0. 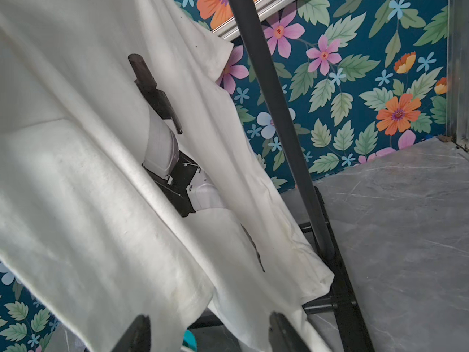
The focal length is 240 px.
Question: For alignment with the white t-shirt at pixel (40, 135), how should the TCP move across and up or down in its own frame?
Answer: left 99 millimetres, up 50 millimetres

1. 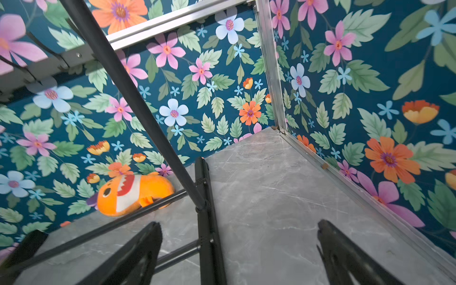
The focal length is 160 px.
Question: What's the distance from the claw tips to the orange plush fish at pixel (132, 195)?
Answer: about 444 millimetres

